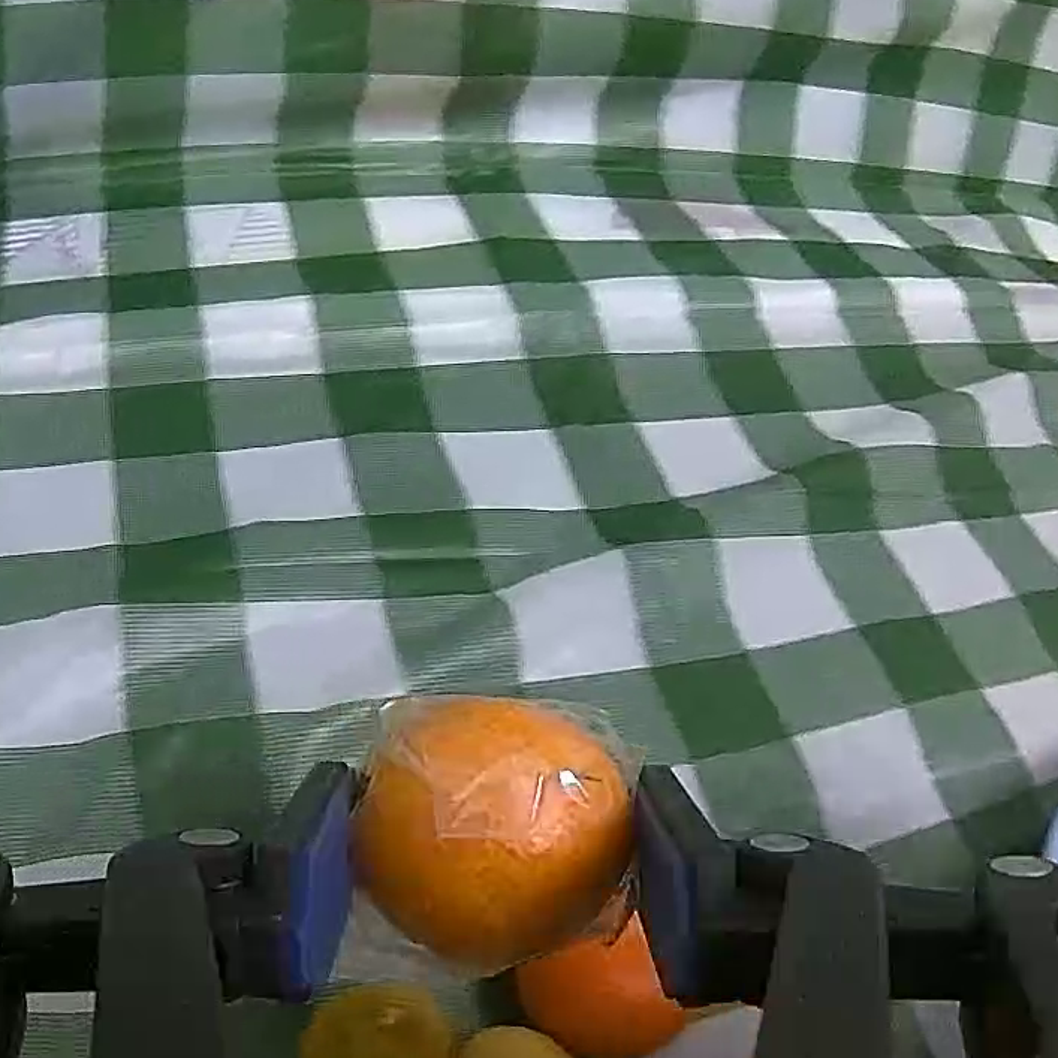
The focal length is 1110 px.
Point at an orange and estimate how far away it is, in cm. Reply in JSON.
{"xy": [493, 822], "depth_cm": 12.9}
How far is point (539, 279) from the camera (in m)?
0.352
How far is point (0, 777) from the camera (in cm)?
20.7
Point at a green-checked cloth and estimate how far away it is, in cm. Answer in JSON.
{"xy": [168, 147], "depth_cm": 35.0}
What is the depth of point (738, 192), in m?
0.428
